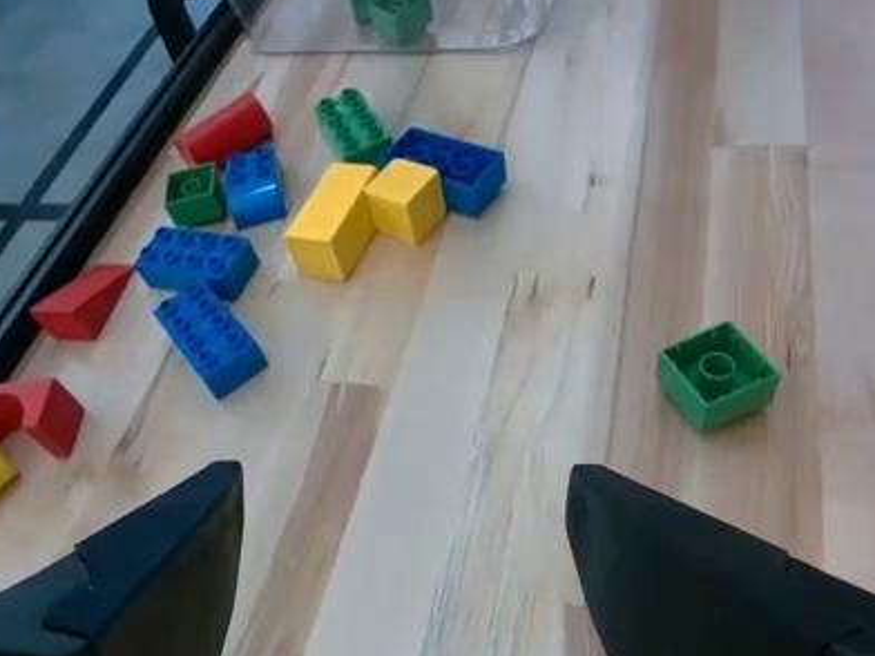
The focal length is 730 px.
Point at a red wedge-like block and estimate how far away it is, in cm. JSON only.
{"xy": [74, 311], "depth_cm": 40.0}
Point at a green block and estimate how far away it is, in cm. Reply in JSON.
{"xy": [719, 378], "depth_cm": 27.6}
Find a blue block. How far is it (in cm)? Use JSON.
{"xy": [217, 346], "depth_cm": 35.8}
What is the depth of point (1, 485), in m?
0.355
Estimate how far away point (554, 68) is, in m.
0.455
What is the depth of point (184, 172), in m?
0.452
